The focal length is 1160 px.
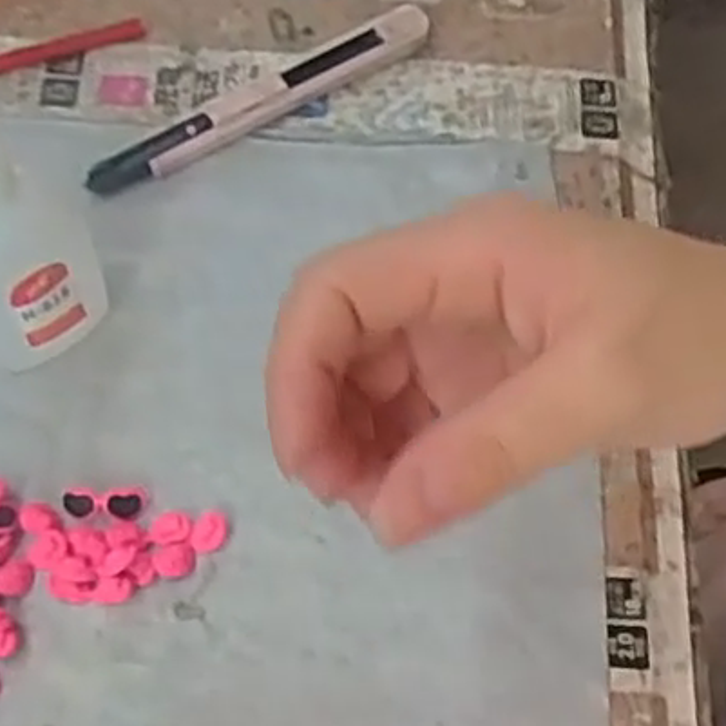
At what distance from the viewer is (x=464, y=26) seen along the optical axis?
439 millimetres

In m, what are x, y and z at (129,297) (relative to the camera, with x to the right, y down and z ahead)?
(-0.075, -0.020, 0.379)

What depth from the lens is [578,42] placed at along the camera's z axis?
1.445 feet

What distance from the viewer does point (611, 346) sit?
22.3 centimetres

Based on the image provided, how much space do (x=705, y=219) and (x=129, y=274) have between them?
3.510ft

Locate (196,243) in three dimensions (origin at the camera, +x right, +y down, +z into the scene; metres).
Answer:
(-0.055, -0.039, 0.392)

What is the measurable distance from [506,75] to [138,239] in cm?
14.5

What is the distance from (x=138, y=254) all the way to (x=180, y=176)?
3.3 centimetres

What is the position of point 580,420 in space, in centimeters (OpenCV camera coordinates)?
(4.2, 1.1, 22.5)

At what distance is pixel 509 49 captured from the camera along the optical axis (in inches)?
17.13

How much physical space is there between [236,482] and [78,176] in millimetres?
124

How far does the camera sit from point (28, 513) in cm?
33.3

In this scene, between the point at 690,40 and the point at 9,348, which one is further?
the point at 690,40

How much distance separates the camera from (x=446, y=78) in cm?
42.9

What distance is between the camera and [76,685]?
315 millimetres

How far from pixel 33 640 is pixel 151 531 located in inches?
1.75

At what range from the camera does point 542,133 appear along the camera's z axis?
0.418 meters

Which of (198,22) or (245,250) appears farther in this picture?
(198,22)

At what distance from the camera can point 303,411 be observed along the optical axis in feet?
0.747

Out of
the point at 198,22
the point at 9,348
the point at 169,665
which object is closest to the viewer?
the point at 169,665

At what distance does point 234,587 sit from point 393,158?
0.162m

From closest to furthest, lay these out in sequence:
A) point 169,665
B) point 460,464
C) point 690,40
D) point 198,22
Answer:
point 460,464
point 169,665
point 198,22
point 690,40

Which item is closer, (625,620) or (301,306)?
(301,306)
